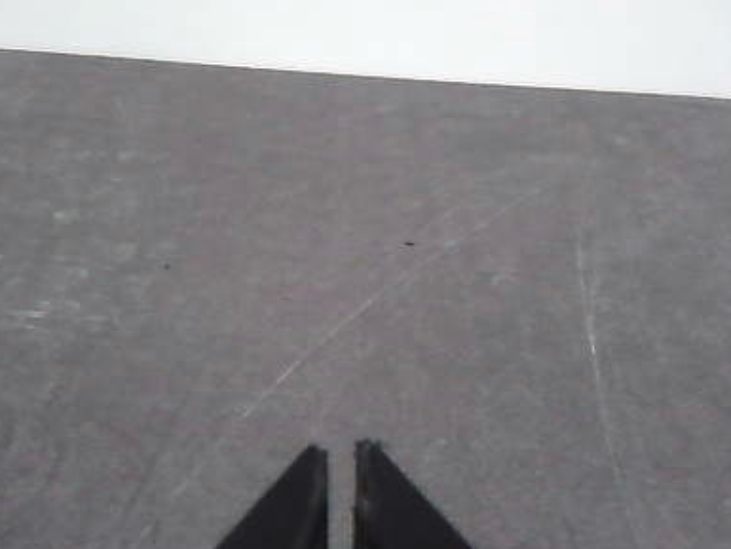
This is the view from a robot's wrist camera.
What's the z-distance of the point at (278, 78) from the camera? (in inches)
Approximately 27.2 inches.
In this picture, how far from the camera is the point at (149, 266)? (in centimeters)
Approximately 42.3 centimeters.
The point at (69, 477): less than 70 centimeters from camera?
Yes.
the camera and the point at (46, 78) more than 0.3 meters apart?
Yes.
